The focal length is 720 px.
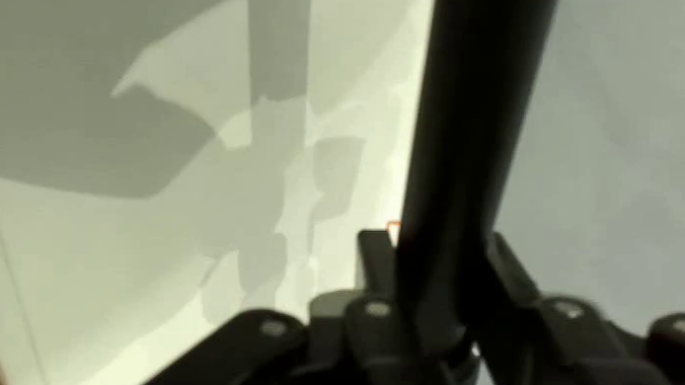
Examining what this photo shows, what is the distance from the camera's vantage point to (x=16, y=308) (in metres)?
0.200

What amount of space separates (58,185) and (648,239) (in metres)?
1.685

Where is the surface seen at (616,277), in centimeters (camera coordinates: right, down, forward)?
(65.0, 20.4, 177.3)

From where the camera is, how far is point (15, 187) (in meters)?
0.174

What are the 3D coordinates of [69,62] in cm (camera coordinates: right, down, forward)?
(-6.3, -3.0, 16.4)

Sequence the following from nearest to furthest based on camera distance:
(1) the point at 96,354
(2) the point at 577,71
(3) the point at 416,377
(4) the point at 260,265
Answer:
(3) the point at 416,377 → (1) the point at 96,354 → (4) the point at 260,265 → (2) the point at 577,71

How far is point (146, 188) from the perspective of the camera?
0.206m

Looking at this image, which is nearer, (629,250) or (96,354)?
(96,354)

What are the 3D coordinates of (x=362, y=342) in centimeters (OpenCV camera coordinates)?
(0.3, 2.4, 11.6)

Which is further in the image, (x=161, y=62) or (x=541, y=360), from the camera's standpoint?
(x=161, y=62)

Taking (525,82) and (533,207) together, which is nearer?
(525,82)

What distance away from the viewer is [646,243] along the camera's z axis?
5.538 feet

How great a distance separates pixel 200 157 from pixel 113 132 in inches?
1.33

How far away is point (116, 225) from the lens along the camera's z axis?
0.206 metres

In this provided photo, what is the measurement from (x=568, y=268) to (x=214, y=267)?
1743 mm

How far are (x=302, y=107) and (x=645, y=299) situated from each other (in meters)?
1.686

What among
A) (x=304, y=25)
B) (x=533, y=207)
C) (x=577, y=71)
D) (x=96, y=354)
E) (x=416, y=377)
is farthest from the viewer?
(x=533, y=207)

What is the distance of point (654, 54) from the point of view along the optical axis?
1549mm

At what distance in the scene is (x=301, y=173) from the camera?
253mm

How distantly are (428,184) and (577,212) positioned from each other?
175.5 cm

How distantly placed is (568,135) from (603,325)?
1714 mm

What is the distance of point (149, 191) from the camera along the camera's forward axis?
20.7 cm

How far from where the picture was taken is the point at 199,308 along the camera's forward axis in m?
0.260
